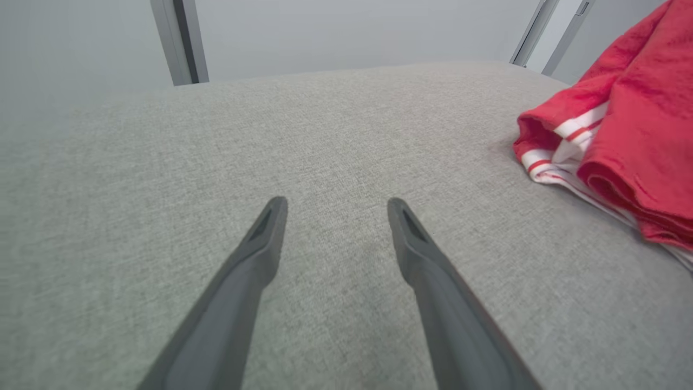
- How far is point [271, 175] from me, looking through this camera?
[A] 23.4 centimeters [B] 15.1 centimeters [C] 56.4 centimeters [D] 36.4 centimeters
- [B]
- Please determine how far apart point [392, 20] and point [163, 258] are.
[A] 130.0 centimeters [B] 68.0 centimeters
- [B]
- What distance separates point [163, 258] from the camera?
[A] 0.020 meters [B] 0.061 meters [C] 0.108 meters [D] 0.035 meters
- [C]
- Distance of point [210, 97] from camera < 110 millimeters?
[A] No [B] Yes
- [A]
